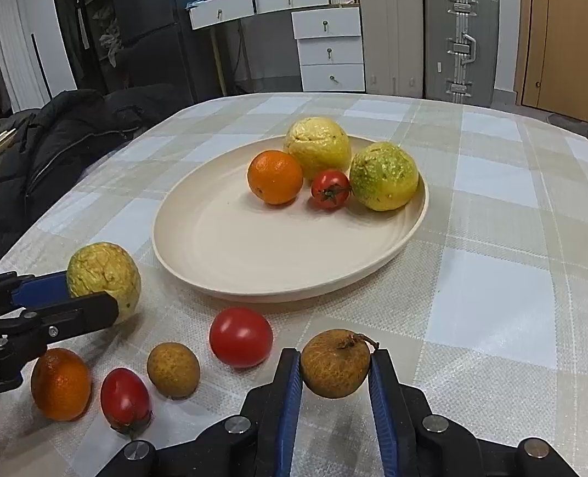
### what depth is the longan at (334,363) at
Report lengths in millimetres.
103 mm

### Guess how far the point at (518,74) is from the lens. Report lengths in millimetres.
1530 mm

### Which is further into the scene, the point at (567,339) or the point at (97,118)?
The point at (97,118)

